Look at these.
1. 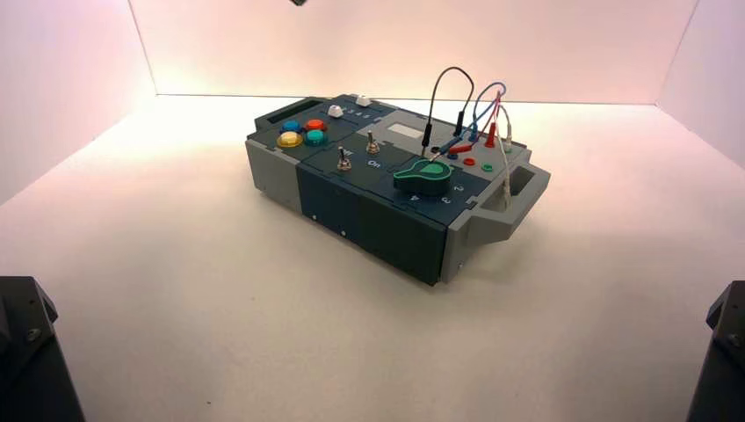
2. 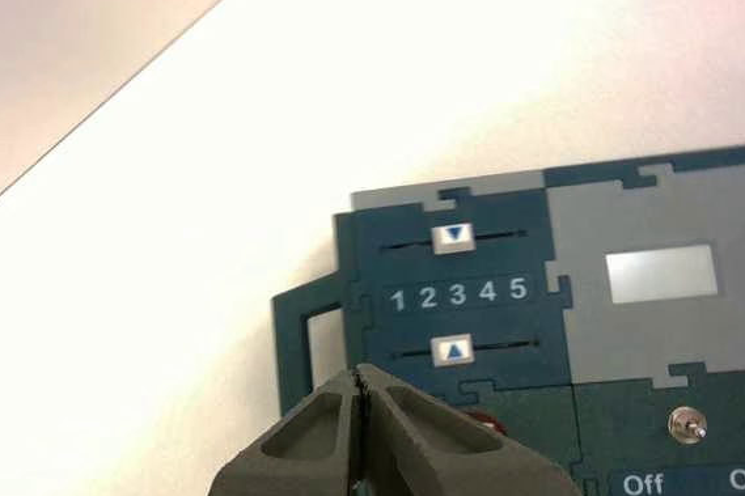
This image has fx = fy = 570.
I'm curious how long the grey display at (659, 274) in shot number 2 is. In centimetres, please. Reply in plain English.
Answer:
Best guess, 4.9cm.
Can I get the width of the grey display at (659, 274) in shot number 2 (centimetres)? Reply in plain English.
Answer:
I'd estimate 2.5cm.
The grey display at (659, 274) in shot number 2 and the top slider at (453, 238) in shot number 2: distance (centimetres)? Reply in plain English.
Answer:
Somewhere around 10.1cm.
